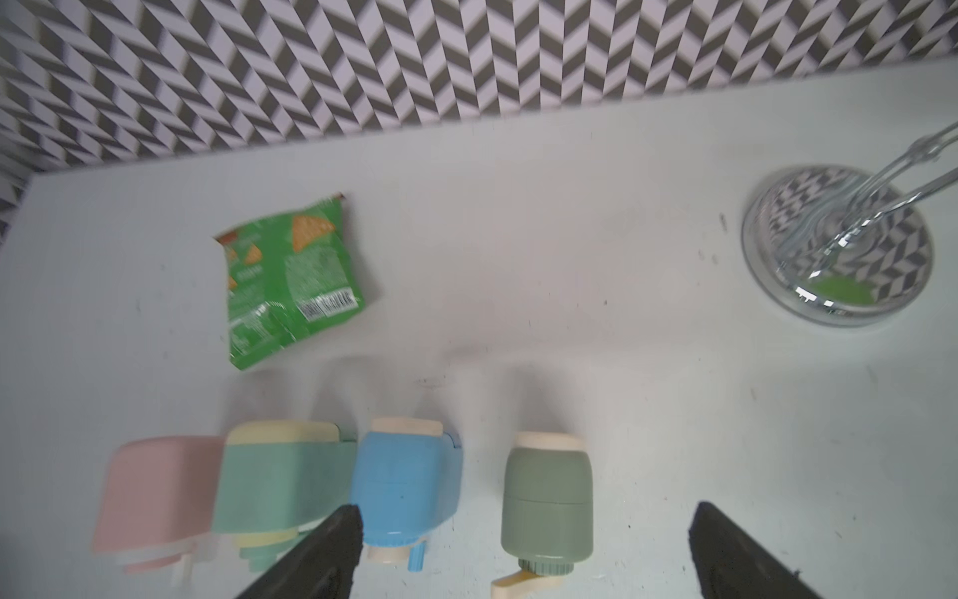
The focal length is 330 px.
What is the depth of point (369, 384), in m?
0.31
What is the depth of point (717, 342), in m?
0.30
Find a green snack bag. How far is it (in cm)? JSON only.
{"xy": [294, 290], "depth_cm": 29.3}
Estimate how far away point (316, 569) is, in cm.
7.4
